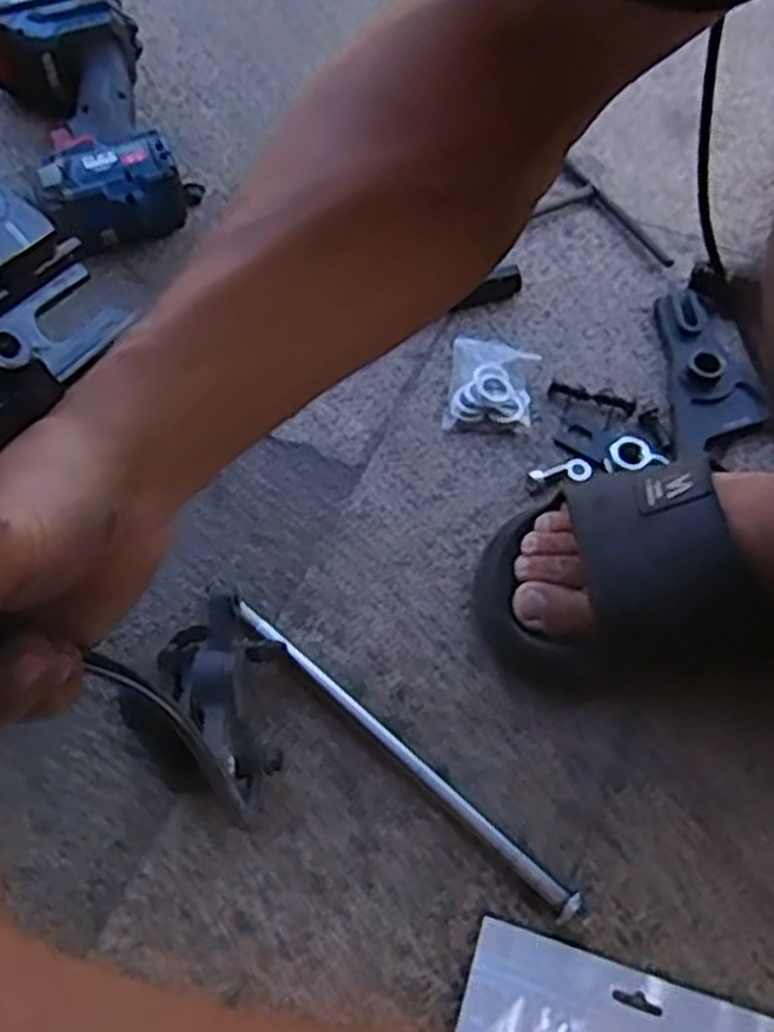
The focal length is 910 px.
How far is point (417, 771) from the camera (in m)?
0.479
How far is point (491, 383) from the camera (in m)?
0.594
